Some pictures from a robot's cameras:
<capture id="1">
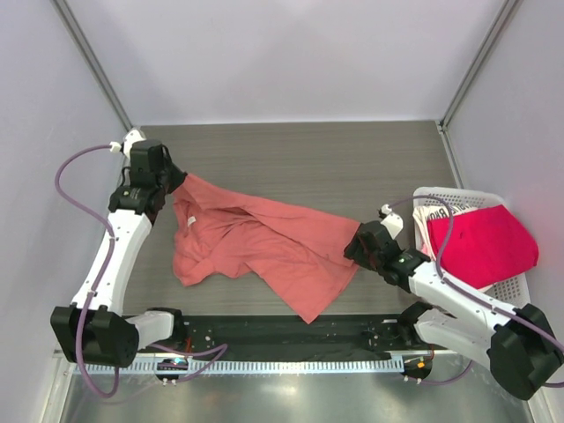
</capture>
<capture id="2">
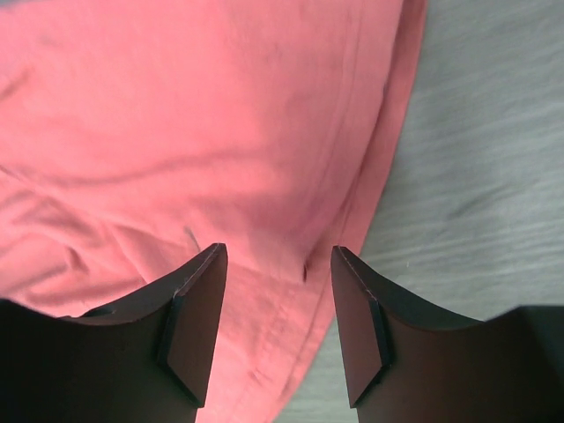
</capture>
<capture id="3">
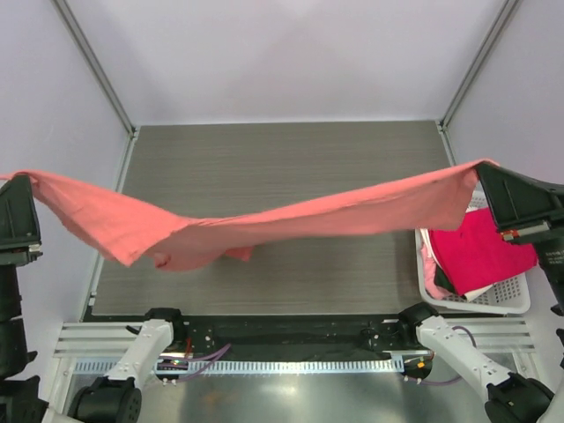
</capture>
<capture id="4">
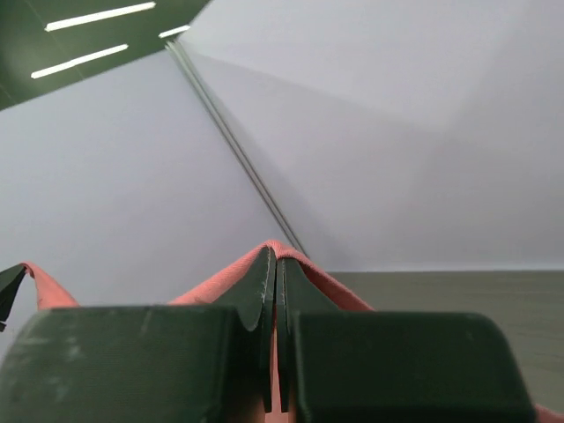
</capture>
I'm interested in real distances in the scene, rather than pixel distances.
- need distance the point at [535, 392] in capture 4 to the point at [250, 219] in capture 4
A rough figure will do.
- That's roughly 859 mm.
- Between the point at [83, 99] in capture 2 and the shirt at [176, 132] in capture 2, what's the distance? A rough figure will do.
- My estimate is 77 mm.
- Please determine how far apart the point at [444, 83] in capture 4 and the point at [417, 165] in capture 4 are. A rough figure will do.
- Around 204 mm.
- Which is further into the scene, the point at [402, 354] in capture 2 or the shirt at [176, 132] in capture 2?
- I'd go with the shirt at [176, 132] in capture 2.
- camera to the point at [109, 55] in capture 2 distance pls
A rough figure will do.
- Its depth is about 209 mm.
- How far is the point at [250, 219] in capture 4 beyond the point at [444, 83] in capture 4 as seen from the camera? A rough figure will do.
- It's 487 mm deeper.
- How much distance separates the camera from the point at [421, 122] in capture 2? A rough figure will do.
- Maybe 155 mm.
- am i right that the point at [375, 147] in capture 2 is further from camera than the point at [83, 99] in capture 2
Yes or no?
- no
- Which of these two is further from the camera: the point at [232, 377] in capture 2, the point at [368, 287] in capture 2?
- The point at [232, 377] in capture 2 is farther.
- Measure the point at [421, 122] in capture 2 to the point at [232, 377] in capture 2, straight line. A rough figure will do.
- About 192 mm apart.
